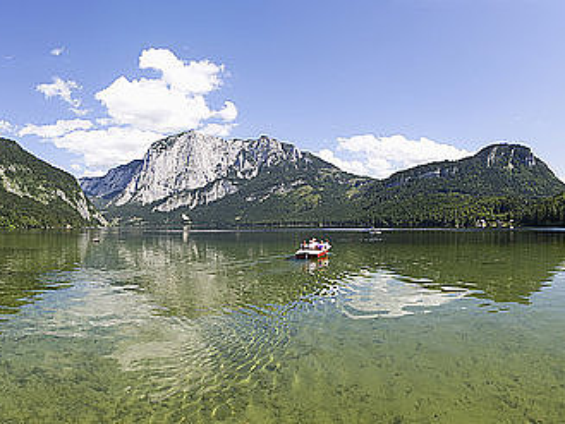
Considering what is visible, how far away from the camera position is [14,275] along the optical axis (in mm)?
44442

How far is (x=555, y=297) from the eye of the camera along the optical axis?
3624 centimetres

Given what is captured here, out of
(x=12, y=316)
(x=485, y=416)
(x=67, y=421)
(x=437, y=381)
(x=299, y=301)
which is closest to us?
(x=67, y=421)

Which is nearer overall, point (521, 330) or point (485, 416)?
point (485, 416)

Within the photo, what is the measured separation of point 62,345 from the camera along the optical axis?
64.0 ft

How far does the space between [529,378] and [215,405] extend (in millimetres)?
11365

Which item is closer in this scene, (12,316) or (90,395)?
(90,395)

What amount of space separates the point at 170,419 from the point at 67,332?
1249cm

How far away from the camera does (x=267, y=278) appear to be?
46497mm

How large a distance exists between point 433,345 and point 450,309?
9607 millimetres

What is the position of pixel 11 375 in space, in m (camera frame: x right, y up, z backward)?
(-9.44, -5.69, -15.28)

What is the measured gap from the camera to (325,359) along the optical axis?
18.9 m

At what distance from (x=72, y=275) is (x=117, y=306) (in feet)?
62.9

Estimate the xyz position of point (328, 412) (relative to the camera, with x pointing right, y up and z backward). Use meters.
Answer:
(1.24, -5.65, -13.38)

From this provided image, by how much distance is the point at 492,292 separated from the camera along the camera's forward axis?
37879mm

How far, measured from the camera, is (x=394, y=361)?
18931mm

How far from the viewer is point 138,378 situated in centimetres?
1552

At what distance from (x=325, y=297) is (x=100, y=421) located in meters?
24.2

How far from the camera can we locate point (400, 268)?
5555 centimetres

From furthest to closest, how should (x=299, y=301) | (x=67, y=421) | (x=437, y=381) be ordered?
(x=299, y=301) > (x=437, y=381) > (x=67, y=421)

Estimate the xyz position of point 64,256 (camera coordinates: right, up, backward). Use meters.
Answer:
(-34.48, -7.11, -70.34)

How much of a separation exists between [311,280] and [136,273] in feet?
63.5

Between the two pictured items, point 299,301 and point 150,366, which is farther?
point 299,301
